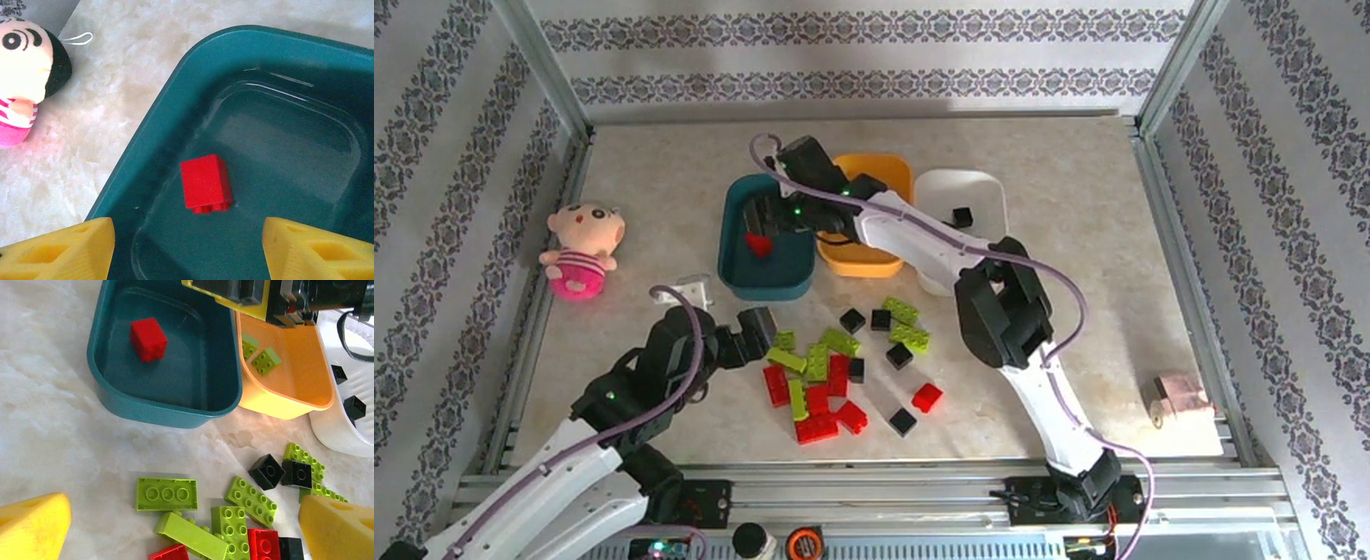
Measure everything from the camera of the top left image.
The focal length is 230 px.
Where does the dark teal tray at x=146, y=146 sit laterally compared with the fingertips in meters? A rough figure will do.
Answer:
left: 0.03 metres
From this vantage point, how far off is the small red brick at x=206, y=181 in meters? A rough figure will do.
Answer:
roughly 0.18 metres
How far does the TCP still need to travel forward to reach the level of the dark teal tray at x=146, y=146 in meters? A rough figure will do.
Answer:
roughly 0.10 metres
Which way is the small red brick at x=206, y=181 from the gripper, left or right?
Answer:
right
